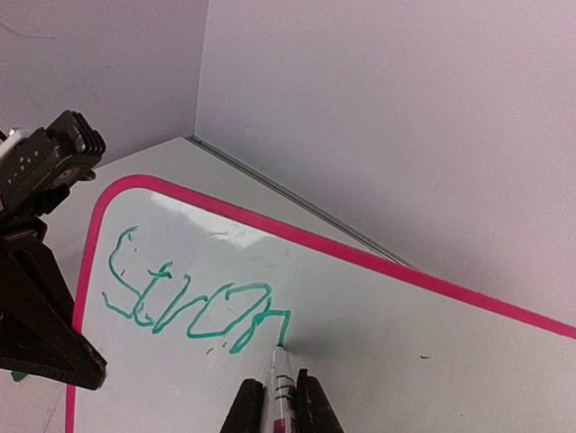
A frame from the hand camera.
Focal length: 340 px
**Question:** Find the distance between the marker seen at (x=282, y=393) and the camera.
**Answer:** The marker seen at (x=282, y=393) sits 0.080 meters from the camera.

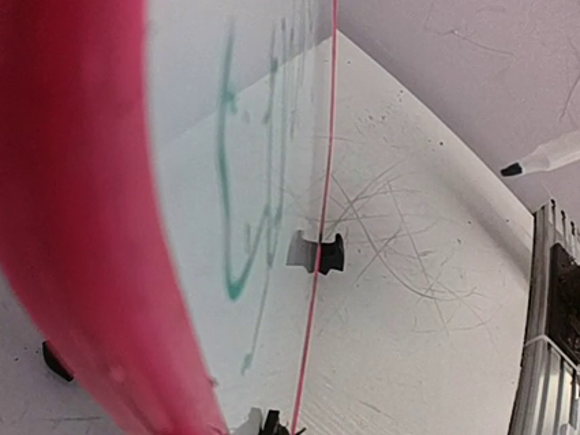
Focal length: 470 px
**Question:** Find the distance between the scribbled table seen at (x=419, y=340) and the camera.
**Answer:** The scribbled table seen at (x=419, y=340) sits 0.388 meters from the camera.

